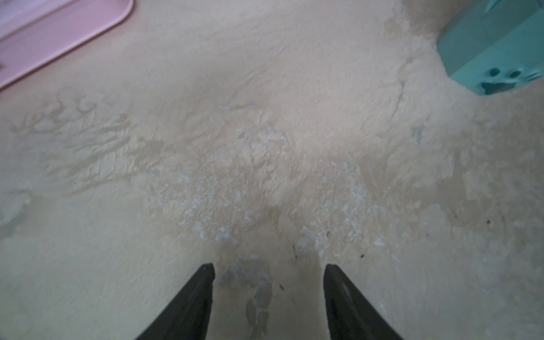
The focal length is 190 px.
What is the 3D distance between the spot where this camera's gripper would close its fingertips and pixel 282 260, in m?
0.016

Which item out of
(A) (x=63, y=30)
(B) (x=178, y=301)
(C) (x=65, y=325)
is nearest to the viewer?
(B) (x=178, y=301)

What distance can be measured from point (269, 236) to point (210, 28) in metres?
0.142

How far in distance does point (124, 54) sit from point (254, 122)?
0.104 metres

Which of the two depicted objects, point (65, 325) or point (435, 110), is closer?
point (65, 325)

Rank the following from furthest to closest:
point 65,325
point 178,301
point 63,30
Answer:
1. point 63,30
2. point 65,325
3. point 178,301

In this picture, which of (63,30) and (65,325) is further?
(63,30)

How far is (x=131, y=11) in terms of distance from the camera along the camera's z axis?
142 millimetres

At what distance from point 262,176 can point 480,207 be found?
13.5cm

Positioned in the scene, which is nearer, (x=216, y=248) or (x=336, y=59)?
(x=216, y=248)

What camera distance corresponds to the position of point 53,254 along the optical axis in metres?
0.107

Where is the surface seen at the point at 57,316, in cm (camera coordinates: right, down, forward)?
(-11.2, 7.3, 10.1)

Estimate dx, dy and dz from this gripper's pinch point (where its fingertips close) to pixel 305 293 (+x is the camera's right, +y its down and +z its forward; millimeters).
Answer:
(20, 14, 11)

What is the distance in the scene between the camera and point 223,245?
0.110 metres

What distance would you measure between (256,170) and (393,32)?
0.460 feet

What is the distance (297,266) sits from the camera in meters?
0.108

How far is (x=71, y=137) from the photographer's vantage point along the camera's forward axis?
0.400 feet

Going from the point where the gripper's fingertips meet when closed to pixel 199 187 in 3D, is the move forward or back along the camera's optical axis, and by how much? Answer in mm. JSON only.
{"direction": "forward", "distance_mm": 21}

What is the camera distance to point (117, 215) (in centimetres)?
11.3

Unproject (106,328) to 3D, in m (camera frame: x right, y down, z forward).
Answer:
(-0.086, 0.079, 0.100)

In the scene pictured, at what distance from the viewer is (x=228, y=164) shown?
0.393ft

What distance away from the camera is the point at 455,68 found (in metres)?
0.129

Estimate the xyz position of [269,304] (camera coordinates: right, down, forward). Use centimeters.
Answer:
(0.0, 6.9, 10.4)

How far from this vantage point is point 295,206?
11.5cm

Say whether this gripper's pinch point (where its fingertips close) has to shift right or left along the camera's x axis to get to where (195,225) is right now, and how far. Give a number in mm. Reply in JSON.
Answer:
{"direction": "left", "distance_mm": 44}

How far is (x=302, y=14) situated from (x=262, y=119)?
86 millimetres

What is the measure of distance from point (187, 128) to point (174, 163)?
0.023 m
